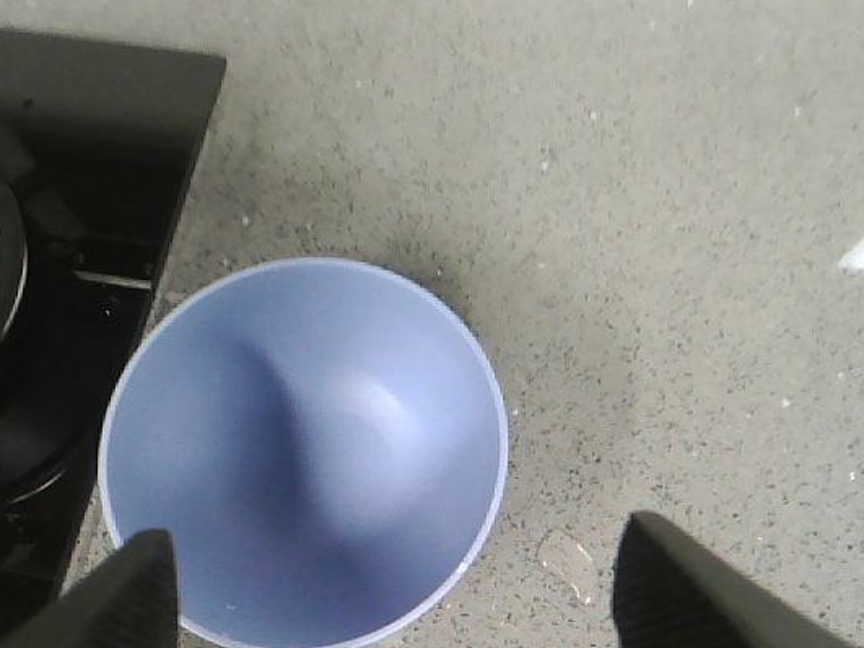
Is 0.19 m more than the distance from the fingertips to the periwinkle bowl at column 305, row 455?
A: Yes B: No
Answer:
B
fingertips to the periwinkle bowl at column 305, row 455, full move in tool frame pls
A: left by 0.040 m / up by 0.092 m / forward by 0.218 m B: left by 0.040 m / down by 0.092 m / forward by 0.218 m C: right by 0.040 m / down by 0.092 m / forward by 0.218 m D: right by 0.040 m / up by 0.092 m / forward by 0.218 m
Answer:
B
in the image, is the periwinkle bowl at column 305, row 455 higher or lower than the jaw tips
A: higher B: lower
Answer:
A
